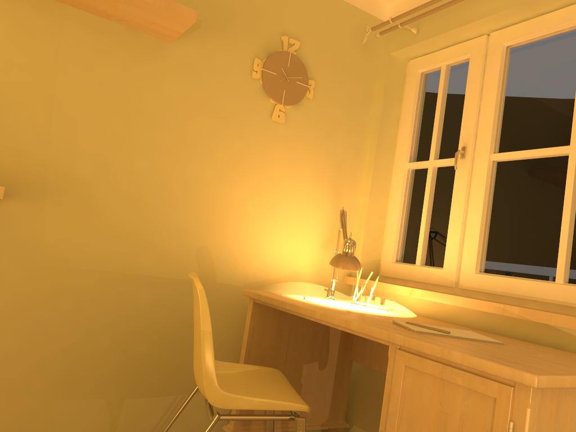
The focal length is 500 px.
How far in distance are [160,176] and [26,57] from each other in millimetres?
669

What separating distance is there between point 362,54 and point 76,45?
1.49 m

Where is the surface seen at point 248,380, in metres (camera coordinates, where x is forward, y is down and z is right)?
(1.85, 0.61, -0.14)

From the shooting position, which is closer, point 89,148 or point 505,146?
point 89,148

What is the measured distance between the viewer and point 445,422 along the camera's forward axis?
4.21 ft

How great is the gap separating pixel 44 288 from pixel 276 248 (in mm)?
1048

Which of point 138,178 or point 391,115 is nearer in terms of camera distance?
point 138,178

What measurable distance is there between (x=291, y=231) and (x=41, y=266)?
114 centimetres

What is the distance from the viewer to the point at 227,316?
234 cm

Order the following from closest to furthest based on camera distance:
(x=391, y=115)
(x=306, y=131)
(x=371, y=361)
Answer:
(x=371, y=361), (x=306, y=131), (x=391, y=115)

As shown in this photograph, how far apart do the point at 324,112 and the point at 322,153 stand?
22 cm

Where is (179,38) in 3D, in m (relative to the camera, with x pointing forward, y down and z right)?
(2.20, -0.78, -0.48)

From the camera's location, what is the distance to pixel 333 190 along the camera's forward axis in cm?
266

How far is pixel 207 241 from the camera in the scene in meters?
2.28

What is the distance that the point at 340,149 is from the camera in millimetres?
2684

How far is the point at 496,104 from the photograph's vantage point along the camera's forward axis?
2.29 metres

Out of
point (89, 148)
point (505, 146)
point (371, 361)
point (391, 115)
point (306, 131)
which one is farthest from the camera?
point (391, 115)

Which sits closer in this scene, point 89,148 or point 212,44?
point 89,148

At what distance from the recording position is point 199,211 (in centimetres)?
226

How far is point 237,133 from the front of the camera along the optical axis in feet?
7.72

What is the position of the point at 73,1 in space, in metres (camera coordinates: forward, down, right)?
(1.92, -0.82, -0.82)

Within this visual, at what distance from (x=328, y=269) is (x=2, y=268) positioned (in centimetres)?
151

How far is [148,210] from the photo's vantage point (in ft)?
7.00
